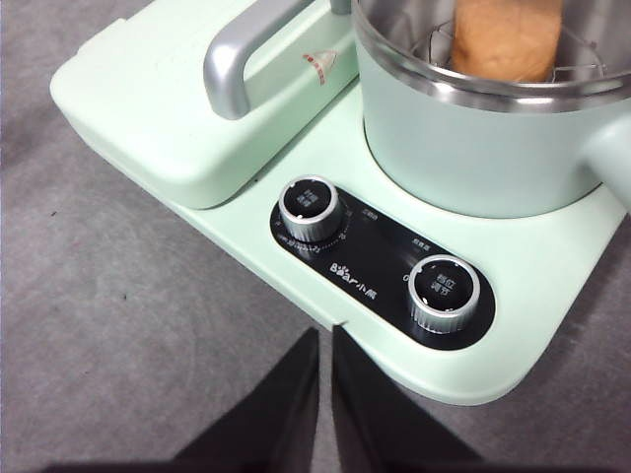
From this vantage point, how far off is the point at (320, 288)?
approx. 9.3 inches

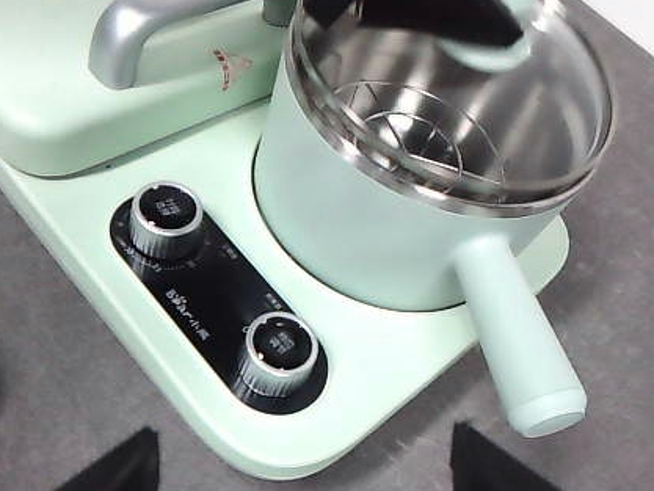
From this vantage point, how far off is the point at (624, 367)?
approx. 17.8 inches

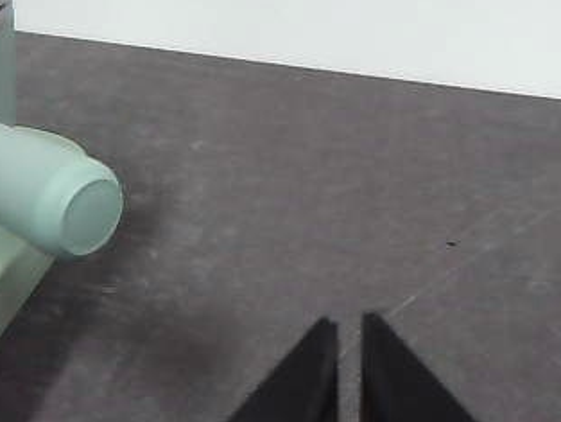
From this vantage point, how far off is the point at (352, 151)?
approx. 22.8 inches

